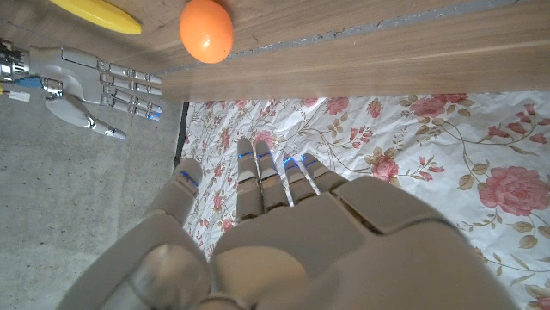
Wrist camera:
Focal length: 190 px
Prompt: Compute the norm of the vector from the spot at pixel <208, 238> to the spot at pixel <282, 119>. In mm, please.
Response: approximately 544 mm

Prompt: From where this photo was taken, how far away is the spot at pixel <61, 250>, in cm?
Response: approximately 71.5 cm

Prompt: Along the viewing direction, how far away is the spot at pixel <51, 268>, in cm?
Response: approximately 69.9 cm

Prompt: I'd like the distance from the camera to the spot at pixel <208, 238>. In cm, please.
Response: approximately 80.3 cm

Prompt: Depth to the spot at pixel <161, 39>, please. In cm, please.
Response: approximately 39.9 cm

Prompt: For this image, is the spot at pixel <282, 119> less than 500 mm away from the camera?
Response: no

